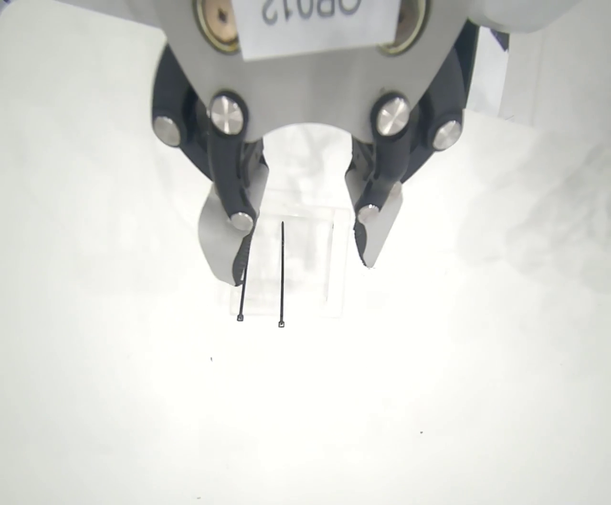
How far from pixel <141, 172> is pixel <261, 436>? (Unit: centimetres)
~27.6 centimetres

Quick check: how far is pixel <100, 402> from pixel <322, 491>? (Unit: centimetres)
~23.8 centimetres

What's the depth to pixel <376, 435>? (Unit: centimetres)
~23.5 centimetres

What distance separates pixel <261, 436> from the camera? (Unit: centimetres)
~21.8 centimetres

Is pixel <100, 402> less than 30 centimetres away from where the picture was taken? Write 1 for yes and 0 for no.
1

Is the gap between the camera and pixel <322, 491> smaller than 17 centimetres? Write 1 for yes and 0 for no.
0

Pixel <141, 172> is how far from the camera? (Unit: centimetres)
~19.0 centimetres

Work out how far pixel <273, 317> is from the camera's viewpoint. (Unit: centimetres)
~21.5 centimetres

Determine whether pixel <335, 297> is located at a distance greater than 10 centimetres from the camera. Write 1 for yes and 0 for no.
1

